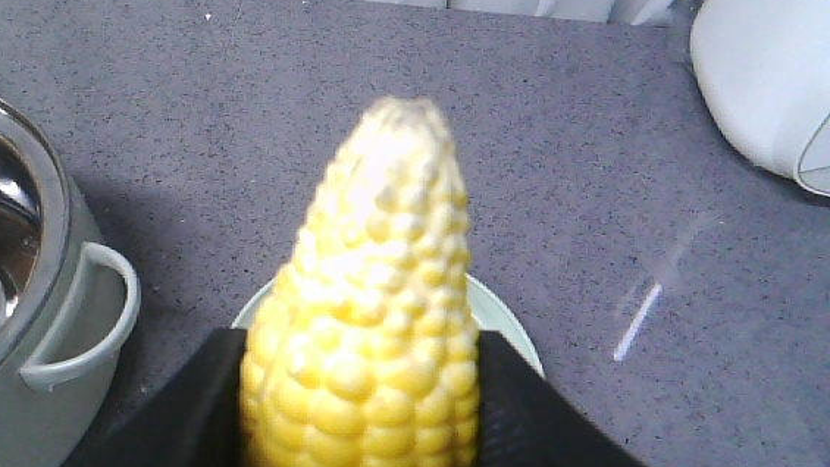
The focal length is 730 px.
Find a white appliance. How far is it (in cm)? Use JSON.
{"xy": [767, 27], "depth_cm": 52.4}
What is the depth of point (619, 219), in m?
0.547
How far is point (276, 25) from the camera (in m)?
0.667
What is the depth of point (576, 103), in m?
0.621
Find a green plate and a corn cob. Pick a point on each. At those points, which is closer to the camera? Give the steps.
Green plate: at (497, 319), depth ≈ 46.3 cm
Corn cob: at (366, 313), depth ≈ 10.0 cm
Compare the depths: 10.0 < 46.3
Answer: corn cob
